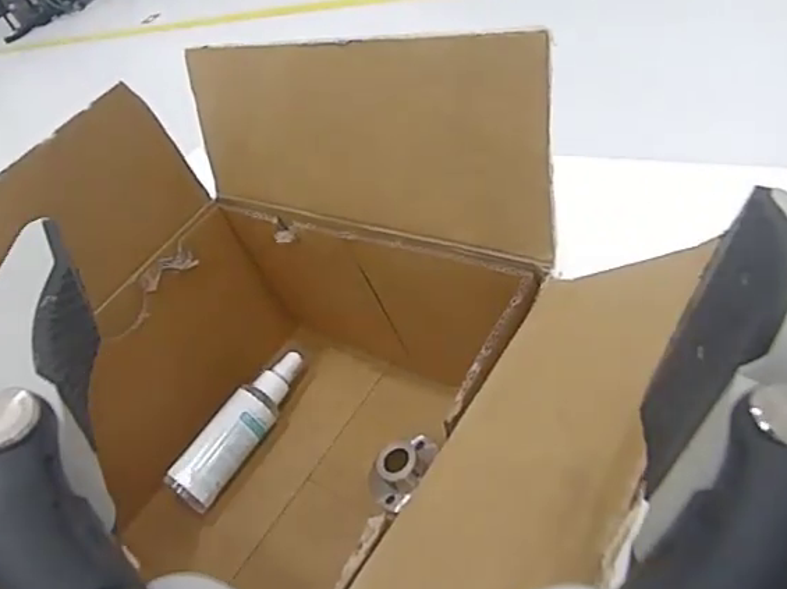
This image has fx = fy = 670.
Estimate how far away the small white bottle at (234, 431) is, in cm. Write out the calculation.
Physical size: about 13.8 cm
Opposite edges: (182, 499), (297, 352)
Size in the image = sqrt((297 - 182)^2 + (499 - 352)^2) = 187 px
Depth = focal length * physical size / size in the image = 670 * 13.8 / 187 = 49.4 cm
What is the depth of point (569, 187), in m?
0.637
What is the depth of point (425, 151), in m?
0.377
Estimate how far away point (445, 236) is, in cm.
38.9
